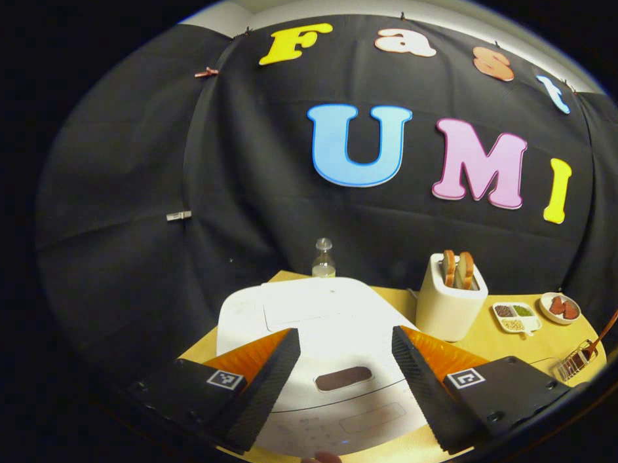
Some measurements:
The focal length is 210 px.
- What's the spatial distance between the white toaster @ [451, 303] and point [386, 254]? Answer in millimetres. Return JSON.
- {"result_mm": 326}
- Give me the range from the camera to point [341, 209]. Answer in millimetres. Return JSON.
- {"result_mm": 633}
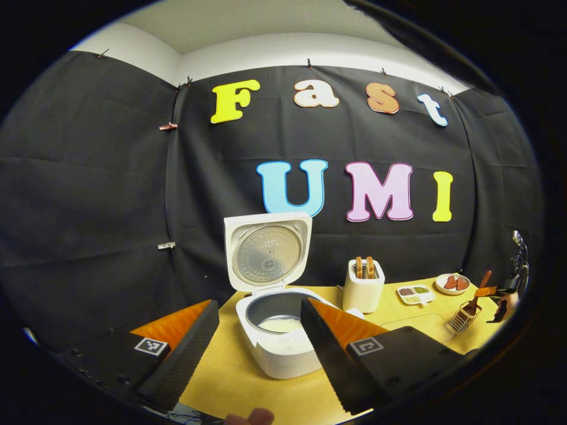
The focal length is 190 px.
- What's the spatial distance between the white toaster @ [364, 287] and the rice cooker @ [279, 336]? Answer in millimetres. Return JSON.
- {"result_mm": 375}
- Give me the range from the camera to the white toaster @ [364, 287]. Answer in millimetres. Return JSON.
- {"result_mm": 534}
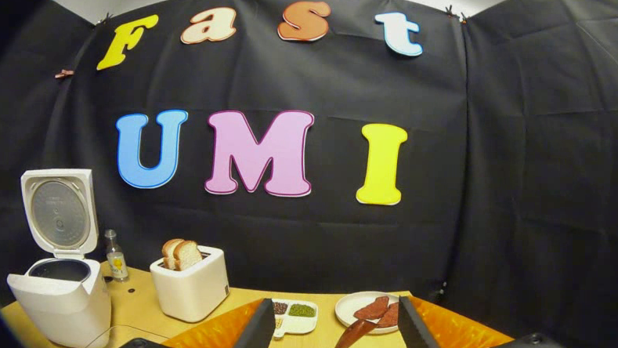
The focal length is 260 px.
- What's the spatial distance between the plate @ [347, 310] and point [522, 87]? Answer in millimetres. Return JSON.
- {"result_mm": 977}
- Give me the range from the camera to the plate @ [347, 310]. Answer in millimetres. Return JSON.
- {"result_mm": 529}
